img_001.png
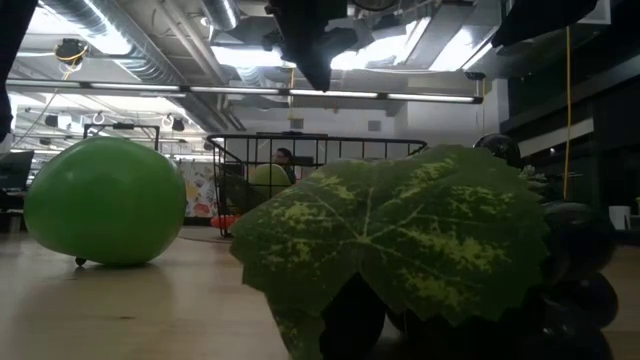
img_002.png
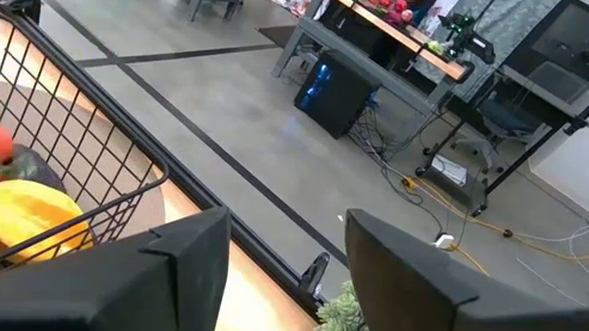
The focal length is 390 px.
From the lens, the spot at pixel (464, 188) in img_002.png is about 2.86 m away.
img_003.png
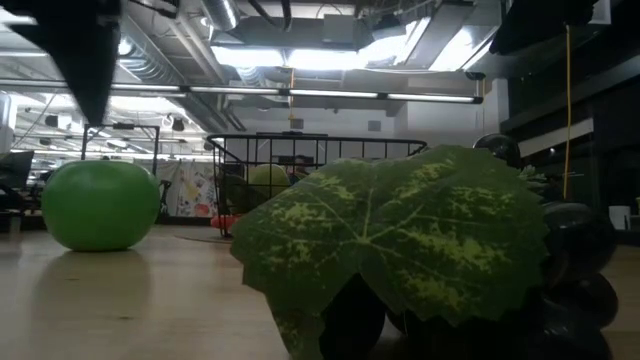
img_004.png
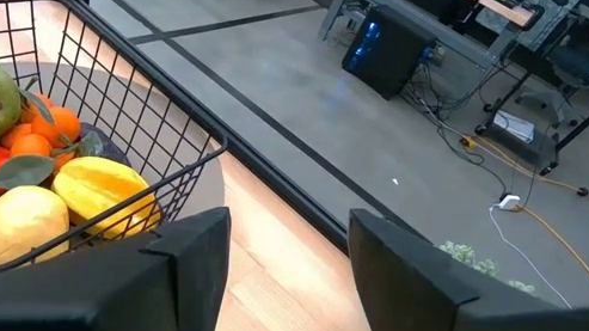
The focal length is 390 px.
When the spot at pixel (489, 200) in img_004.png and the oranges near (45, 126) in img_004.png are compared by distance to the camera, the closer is the oranges near (45, 126) in img_004.png.
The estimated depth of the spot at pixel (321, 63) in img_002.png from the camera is 2.55 m.
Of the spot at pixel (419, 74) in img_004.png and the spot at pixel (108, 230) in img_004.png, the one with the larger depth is the spot at pixel (419, 74) in img_004.png.
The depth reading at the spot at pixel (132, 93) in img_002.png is 1.90 m.
